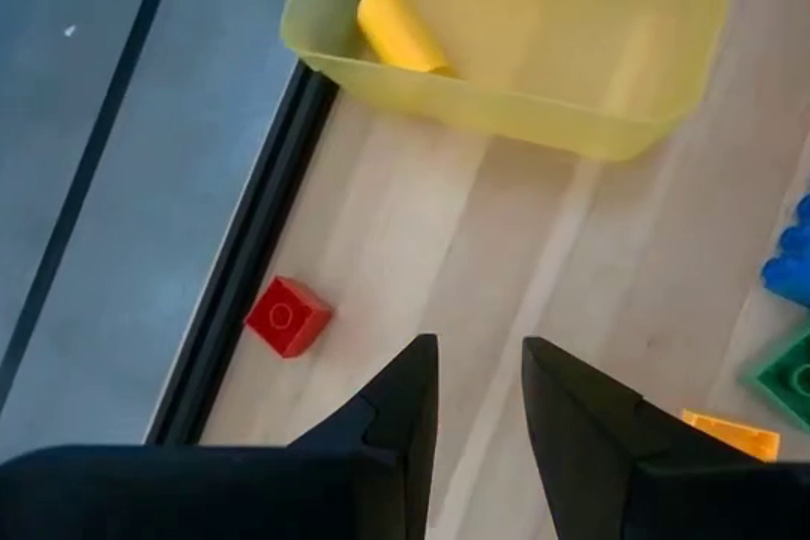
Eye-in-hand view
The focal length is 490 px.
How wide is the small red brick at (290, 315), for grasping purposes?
About 1.4 inches, judging by the image.
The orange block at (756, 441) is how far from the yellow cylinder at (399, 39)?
Estimated: 9.7 inches.
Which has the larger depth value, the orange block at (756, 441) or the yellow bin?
The yellow bin is more distant.
